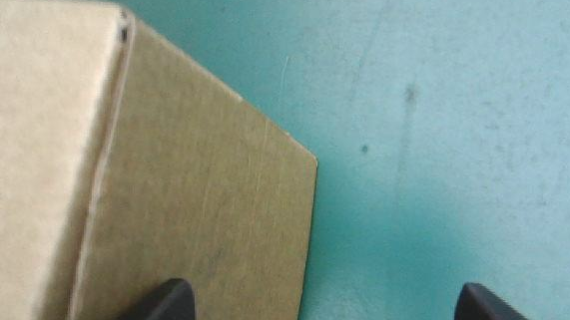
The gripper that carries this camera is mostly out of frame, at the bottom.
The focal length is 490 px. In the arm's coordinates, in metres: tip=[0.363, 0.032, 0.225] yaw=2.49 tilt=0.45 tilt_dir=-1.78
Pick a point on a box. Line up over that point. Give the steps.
Box: at (145, 176)
Where the gripper would land: (374, 258)
Error right in the image ~ -0.035 m
Error up in the image ~ 0.033 m
Image right, in the arm's axes = (cos(yaw), sin(yaw)) = (cos(2.49), sin(2.49)) = (-0.795, 0.606)
Image up, in the arm's axes = (-sin(yaw), cos(yaw)) = (-0.606, -0.795)
Move = error right * image right + error up * image up = -0.035 * (-0.795, 0.606) + 0.033 * (-0.606, -0.795) = (0.008, -0.047) m
Goal = tip + move = (0.363, 0.032) + (0.008, -0.047) = (0.371, -0.015) m
Distance to move = sqrt(0.008**2 + (-0.047)**2) = 0.048 m
Lined up before moving (within 0.02 m)? 0.048 >= 0.02, so no
